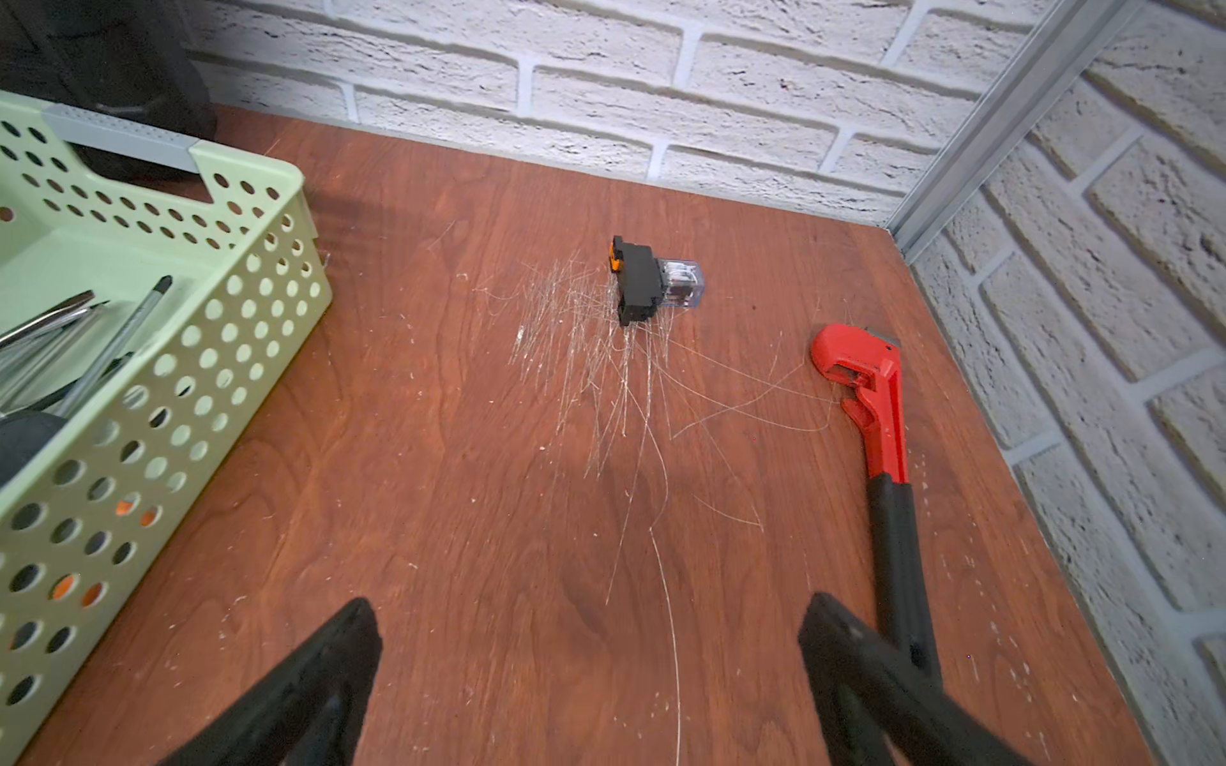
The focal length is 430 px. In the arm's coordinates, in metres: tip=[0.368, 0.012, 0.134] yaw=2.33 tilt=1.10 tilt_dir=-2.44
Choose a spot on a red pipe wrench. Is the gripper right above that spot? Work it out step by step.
Red pipe wrench: pixel (876, 412)
Spot straight below the gripper: (563, 671)
Offset right in the picture ≈ 0.198 m
Offset up in the picture ≈ 0.139 m
Picture right, in the arm's axes = (cos(yaw), sin(yaw)) = (cos(2.33), sin(2.33)) = (-0.688, 0.725)
Picture up, in the arm's axes = (-sin(yaw), cos(yaw)) = (-0.725, -0.688)
Move = offset right × picture right + offset up × picture up = 0.198 × (-0.688, 0.725) + 0.139 × (-0.725, -0.688) = (-0.237, 0.048) m
New position = tip + move = (0.368, 0.012) + (-0.237, 0.048) = (0.131, 0.060) m
Length of the move = √((-0.237)² + 0.048²) = 0.242 m
Lined up (within 0.02 m)? 0.242 ≥ 0.02, so no
